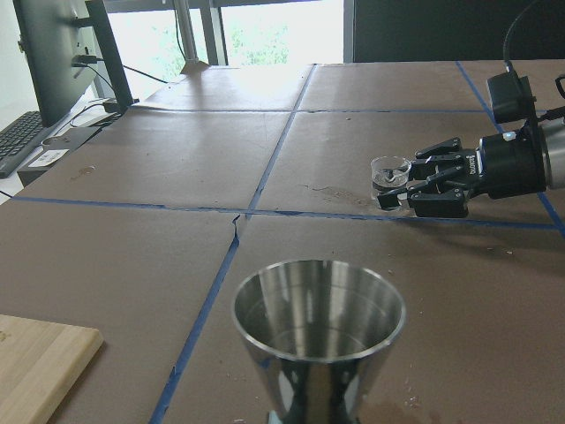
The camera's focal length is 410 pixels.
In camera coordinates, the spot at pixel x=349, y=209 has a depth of 22.4 in.
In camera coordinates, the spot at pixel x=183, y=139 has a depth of 32.3 in.
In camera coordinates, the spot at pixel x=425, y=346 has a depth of 14.8 in.
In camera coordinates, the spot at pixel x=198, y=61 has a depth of 49.9 in.
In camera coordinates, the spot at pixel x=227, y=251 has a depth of 20.1 in.
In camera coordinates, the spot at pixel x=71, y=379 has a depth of 14.2 in.
